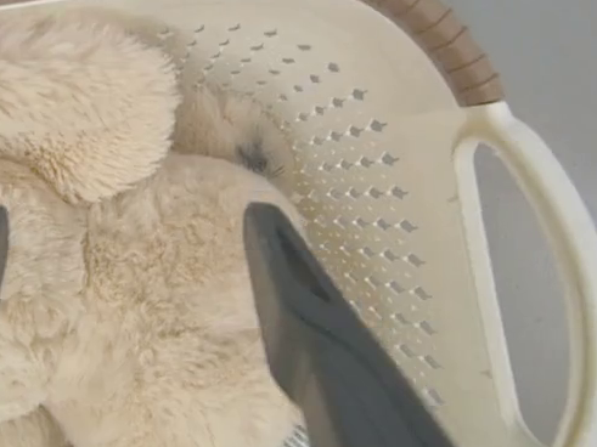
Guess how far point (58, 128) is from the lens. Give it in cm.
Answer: Approximately 18.6 cm
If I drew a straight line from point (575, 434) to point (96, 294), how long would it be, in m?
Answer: Approximately 0.150 m
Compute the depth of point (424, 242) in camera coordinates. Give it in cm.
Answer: Approximately 23.3 cm
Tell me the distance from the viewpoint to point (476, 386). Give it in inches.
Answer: Approximately 8.7 in
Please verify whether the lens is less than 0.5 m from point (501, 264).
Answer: Yes
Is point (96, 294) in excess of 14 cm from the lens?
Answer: Yes
